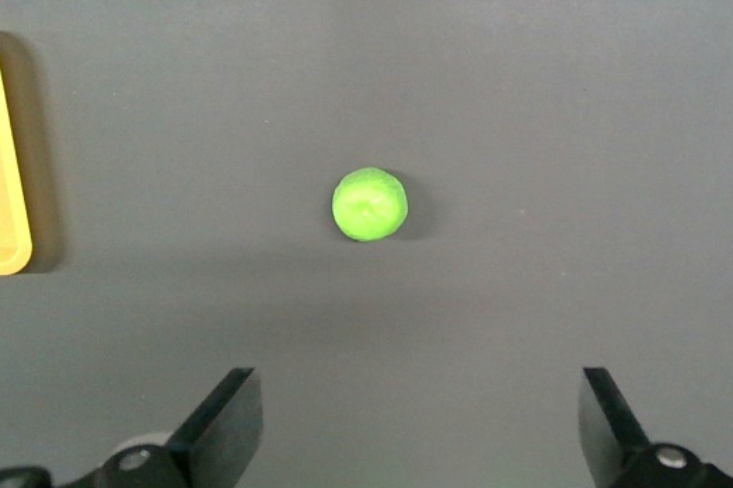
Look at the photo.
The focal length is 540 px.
The apple measures 0.08 m across.
The apple has a depth from the camera of 0.53 m.
